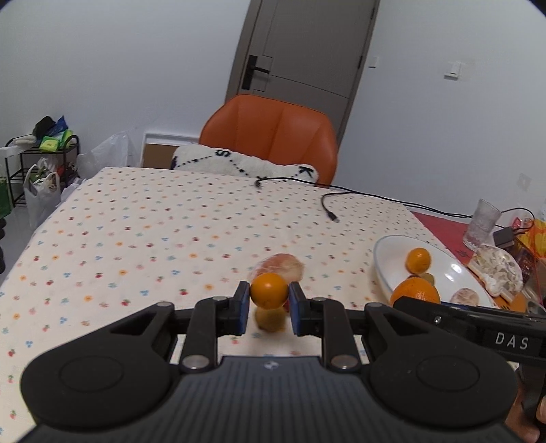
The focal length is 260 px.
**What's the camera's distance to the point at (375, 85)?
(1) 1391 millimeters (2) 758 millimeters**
1

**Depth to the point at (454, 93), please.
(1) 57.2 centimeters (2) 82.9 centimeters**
2

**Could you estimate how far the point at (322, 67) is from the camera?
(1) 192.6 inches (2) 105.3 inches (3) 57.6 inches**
3

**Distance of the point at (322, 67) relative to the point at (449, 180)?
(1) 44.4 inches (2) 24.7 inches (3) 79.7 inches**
1

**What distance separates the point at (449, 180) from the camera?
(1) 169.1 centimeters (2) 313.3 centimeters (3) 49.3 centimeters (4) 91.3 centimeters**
4

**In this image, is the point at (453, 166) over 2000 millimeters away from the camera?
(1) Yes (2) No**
2

